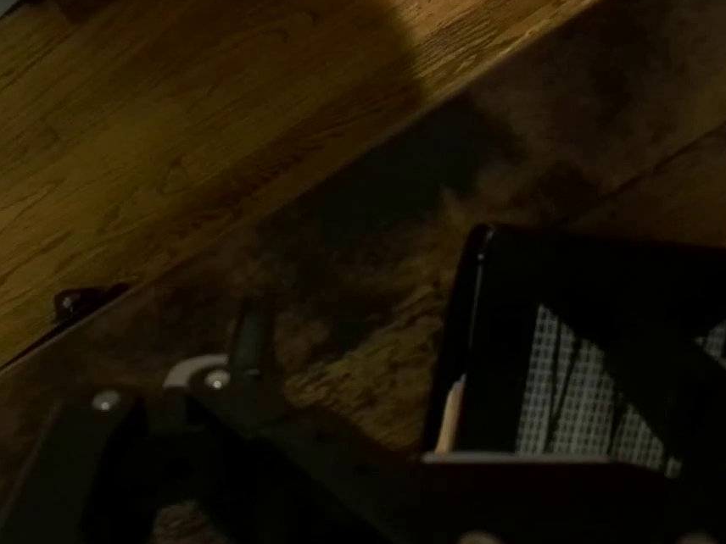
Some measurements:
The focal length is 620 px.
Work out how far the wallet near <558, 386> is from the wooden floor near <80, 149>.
90.7cm
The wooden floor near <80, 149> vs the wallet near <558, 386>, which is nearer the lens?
The wallet
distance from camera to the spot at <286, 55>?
90.5cm
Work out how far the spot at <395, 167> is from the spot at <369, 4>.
79.8cm
